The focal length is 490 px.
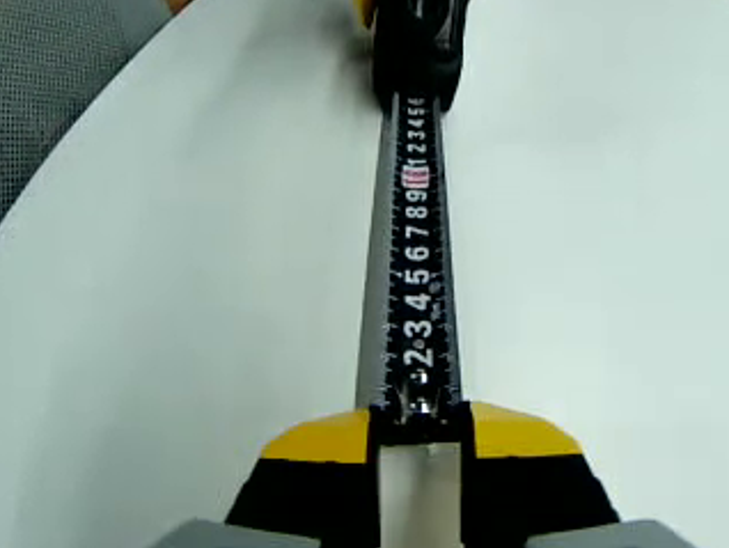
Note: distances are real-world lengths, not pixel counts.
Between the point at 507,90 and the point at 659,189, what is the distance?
0.345 ft

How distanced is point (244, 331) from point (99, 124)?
168 millimetres

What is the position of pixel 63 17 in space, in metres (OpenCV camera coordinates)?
(-0.209, -0.155, 0.244)

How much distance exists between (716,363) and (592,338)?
0.052 metres

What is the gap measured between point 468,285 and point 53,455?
0.159 m

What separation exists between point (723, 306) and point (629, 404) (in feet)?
0.219

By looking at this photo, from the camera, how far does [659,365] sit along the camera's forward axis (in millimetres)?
145

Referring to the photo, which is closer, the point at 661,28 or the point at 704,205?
the point at 704,205

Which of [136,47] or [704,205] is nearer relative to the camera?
[704,205]

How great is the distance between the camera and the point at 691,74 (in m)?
0.279

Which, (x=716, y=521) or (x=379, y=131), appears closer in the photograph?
(x=716, y=521)

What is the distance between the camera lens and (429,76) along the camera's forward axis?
8.64 inches

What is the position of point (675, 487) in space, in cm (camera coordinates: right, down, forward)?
(9.1, 7.2, 11.8)

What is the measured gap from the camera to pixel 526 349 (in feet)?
0.507

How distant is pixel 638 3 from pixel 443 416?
1.524ft

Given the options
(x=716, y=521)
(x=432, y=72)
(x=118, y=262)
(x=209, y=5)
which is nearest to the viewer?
(x=716, y=521)

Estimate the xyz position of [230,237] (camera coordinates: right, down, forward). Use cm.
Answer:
(-5.3, -1.3, 18.8)

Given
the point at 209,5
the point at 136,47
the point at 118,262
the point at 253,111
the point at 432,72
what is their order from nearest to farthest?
the point at 118,262 < the point at 432,72 < the point at 253,111 < the point at 136,47 < the point at 209,5

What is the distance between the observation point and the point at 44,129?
24.6cm

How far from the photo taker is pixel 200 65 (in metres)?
0.277

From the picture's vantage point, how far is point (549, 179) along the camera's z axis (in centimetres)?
20.6

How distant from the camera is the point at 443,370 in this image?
0.132 metres

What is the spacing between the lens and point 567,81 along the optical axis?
0.264m
